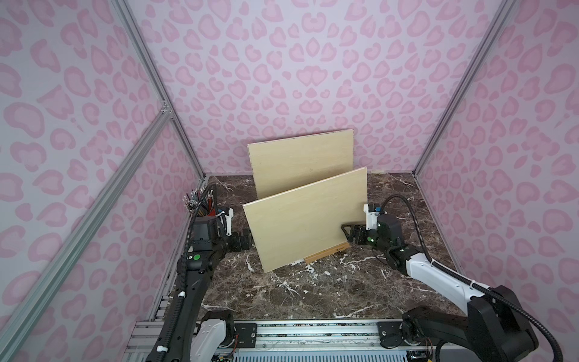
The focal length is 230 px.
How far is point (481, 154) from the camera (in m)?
0.852
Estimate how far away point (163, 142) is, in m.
0.953
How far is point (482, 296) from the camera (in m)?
0.441
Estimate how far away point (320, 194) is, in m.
0.767
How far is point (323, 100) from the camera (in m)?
0.964
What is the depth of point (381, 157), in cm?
120.1
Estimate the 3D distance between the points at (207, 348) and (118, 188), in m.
0.515
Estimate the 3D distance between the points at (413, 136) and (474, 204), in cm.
40.6
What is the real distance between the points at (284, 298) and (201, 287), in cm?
40.9
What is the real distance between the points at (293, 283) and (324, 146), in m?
0.569
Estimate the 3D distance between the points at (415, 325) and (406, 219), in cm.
50.6
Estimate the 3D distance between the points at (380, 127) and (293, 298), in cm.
83.9
